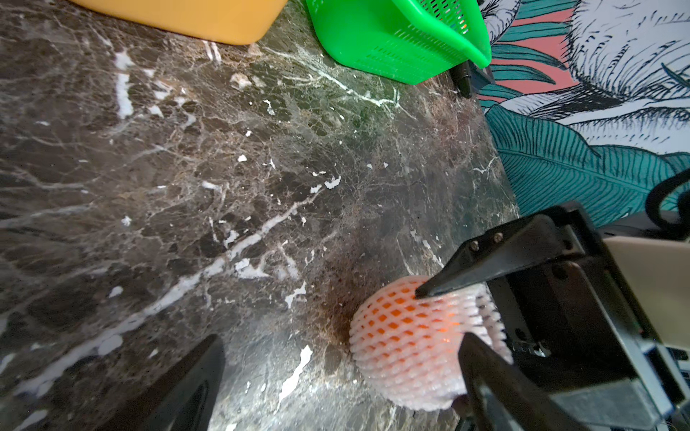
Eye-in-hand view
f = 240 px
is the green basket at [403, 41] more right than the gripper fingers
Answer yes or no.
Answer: yes
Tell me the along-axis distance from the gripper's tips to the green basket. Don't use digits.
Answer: twenty-one centimetres
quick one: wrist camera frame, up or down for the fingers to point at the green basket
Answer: up
